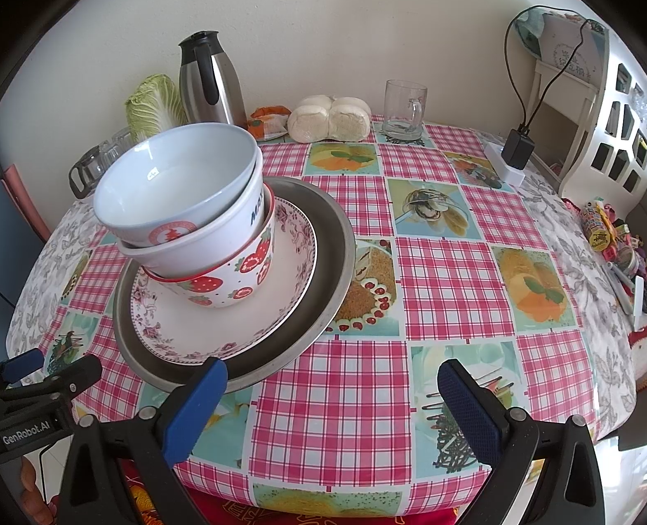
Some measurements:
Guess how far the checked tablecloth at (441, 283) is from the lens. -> Depth: 9.4in.
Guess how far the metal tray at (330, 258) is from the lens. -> Depth: 7.4in.
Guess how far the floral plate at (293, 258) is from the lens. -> Depth: 8.6in.
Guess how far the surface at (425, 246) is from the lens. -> Depth: 10.6in.
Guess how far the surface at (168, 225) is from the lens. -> Depth: 4.1in.
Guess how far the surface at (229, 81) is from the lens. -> Depth: 14.9in.
